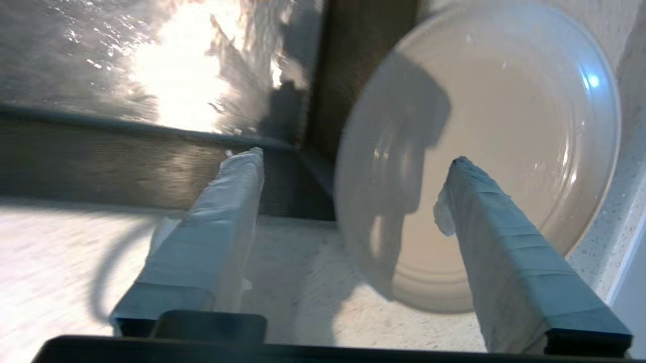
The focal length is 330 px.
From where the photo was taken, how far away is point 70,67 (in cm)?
34.5

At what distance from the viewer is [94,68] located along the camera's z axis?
0.351 metres

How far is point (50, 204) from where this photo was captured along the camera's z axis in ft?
0.595

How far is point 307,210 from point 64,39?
0.328 meters

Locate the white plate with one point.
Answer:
(505,126)

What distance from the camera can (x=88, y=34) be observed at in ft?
1.115

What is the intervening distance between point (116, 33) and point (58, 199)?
24.4 cm

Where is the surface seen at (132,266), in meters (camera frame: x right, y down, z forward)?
(-0.116, 0.051, 0.195)

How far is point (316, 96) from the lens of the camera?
384 mm

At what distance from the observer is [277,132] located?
0.415 metres

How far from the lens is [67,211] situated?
0.183 m

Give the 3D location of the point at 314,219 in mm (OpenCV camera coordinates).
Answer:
(-7, 25, 219)

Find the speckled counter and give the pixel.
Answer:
(328, 312)

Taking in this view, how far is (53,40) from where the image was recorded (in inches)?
13.11
